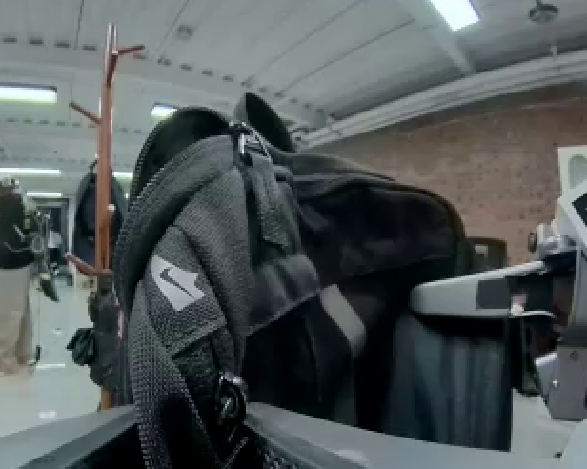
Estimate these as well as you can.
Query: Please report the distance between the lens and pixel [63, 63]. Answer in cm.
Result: 185.7 centimetres
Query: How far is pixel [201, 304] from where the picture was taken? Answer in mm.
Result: 93 millimetres
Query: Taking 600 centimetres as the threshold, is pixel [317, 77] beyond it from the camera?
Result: nope
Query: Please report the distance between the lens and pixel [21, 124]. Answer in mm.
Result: 2844 millimetres
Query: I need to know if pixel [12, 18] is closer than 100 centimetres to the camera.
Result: nope
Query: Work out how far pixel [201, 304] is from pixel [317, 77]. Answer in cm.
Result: 357.0 centimetres
